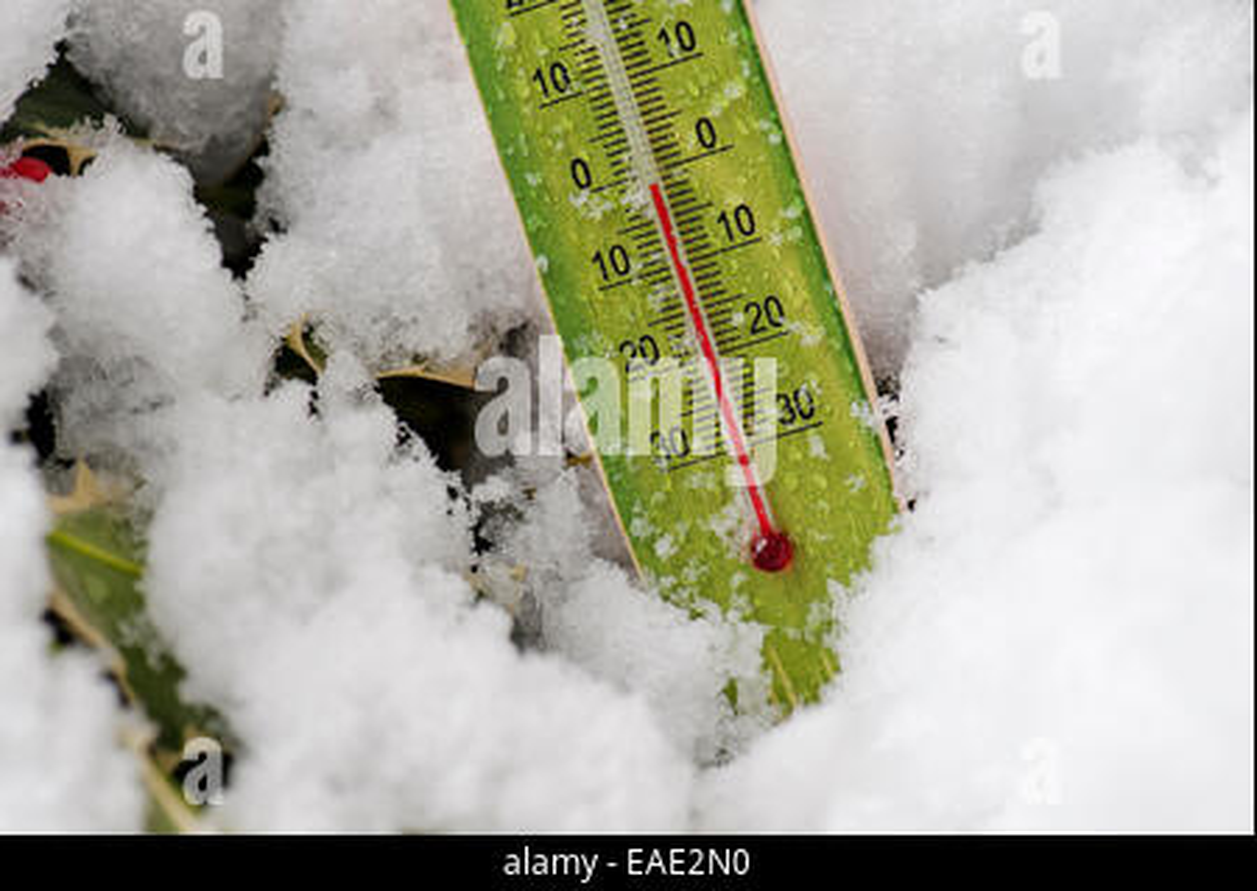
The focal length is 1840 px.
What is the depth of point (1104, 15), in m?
0.277
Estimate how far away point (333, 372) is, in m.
0.277
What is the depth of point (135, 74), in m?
0.294
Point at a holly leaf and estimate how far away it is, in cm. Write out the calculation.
Location: (121, 613)
Edges: (65, 498), (180, 755)
Size in the image = sqrt((180 - 65)**2 + (755 - 498)**2) = 282 px
True size ~ 3.8 cm
Distance = focal length * true size / size in the image = 1840 * 3.8 / 282 = 24.8 cm
